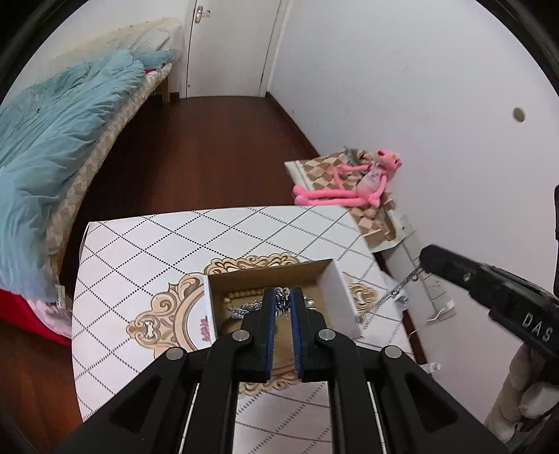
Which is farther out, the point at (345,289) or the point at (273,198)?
point at (273,198)
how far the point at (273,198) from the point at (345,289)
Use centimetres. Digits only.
90.1
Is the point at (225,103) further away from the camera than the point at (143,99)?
yep
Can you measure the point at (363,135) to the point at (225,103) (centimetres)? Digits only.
154.8
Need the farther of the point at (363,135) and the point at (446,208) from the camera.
point at (363,135)
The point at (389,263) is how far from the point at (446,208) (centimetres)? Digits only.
38.0
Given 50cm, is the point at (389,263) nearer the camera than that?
nope
